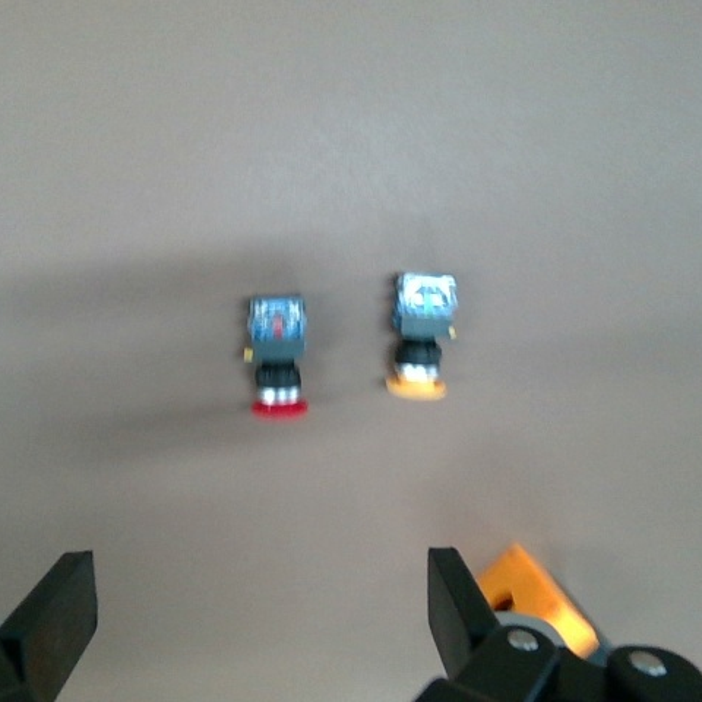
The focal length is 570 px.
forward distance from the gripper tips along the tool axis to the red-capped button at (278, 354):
19.7 cm
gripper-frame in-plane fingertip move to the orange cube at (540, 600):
right 17.1 cm, then down 12.5 cm
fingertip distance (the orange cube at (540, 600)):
28.5 cm
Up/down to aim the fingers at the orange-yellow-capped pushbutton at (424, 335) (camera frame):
up
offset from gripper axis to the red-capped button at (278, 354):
right 0.0 cm, then up 3.6 cm
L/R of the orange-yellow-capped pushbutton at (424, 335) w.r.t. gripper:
right
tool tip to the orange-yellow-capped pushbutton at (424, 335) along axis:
19.7 cm
